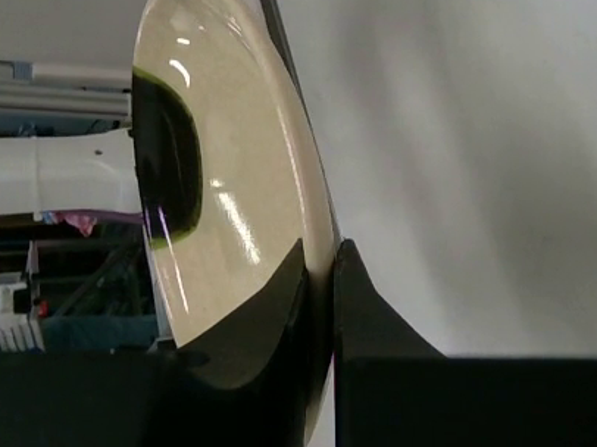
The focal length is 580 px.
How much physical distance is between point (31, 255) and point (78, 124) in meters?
2.402

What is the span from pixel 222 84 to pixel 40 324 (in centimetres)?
258.3

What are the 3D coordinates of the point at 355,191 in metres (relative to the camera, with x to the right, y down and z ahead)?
(0.050, -0.028, 0.499)

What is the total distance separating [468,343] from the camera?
15.08 inches

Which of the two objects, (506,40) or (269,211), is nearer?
(269,211)

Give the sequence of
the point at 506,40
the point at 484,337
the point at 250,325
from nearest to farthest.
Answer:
the point at 250,325 < the point at 506,40 < the point at 484,337

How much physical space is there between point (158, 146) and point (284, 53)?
41.4 centimetres

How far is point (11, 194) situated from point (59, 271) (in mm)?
3084

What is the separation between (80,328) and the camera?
2.536 m

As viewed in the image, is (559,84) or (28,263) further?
(28,263)

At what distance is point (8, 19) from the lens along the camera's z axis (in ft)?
2.495

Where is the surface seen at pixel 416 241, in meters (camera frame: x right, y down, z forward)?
(0.089, 0.014, 0.427)

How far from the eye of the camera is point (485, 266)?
0.365 metres

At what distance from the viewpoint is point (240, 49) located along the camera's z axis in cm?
16.7

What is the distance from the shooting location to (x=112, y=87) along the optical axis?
0.894m

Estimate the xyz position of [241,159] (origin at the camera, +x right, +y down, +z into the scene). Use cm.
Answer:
(-1.9, -2.2, 19.6)

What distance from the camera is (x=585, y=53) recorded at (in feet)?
0.963

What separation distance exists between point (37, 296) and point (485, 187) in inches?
111.20

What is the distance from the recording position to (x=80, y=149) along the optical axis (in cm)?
52.1

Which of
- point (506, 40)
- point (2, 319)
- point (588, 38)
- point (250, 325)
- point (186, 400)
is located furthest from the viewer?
point (2, 319)

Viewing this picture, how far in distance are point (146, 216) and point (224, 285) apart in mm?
57

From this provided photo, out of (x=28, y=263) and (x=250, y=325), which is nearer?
(x=250, y=325)

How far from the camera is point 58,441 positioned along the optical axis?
32mm
